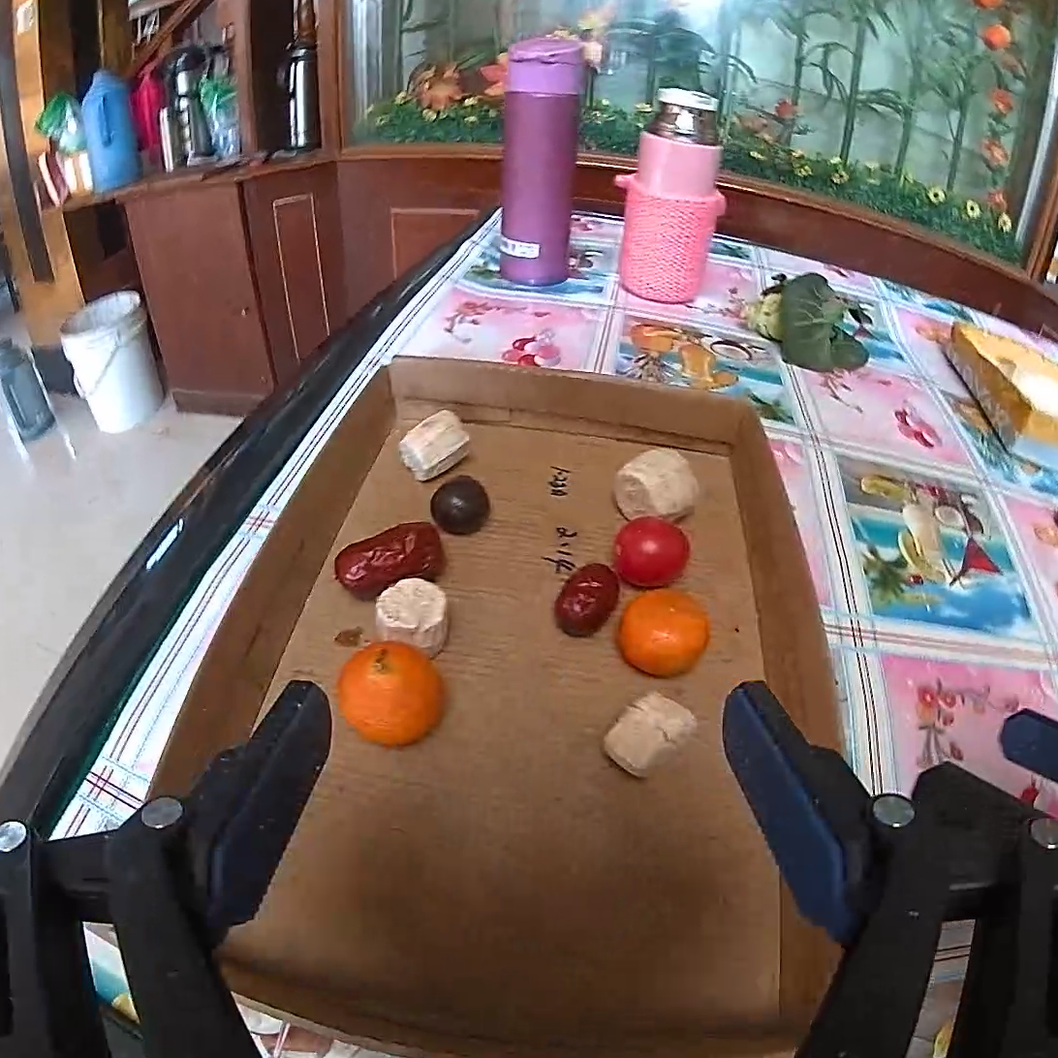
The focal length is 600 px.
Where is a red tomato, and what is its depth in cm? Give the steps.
Position in the image: (652, 552)
Edges: (614, 553), (689, 553)
Apparent size = 689 − 614 = 75 px
Actual size ≈ 3.2 cm
Distance = focal length × actual size ÷ apparent size = 600 × 3.2 ÷ 75 = 25.6 cm
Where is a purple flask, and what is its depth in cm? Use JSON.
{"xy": [544, 84], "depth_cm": 37.6}
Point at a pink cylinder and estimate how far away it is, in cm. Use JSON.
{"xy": [668, 229], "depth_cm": 43.6}
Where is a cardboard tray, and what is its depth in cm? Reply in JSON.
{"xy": [480, 893], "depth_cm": 16.1}
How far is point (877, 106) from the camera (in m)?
0.958
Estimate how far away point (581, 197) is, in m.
1.186
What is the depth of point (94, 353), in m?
1.366
